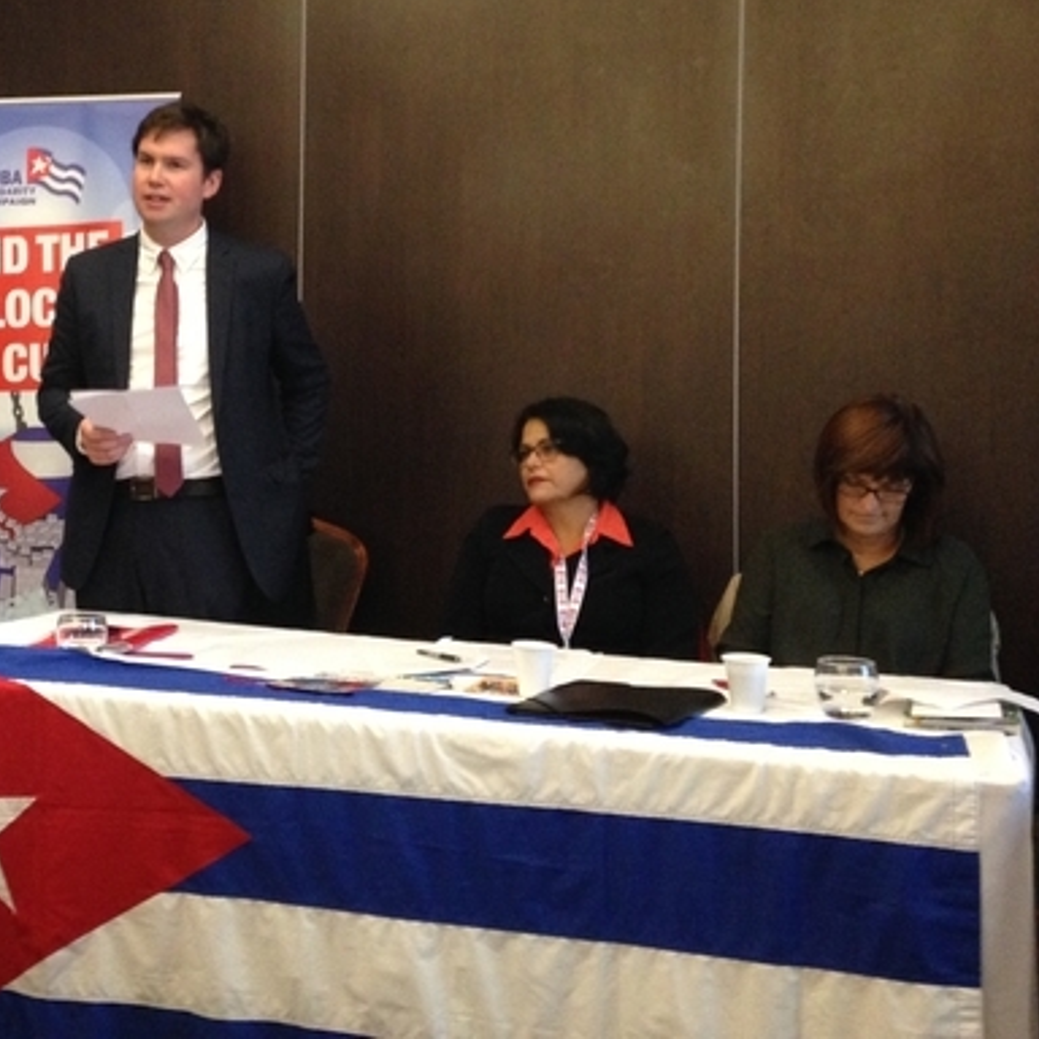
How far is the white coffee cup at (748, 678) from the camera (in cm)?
216.2
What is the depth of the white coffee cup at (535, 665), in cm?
226.6
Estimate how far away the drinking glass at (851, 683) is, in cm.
227.1
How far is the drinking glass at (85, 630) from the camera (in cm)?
267.0
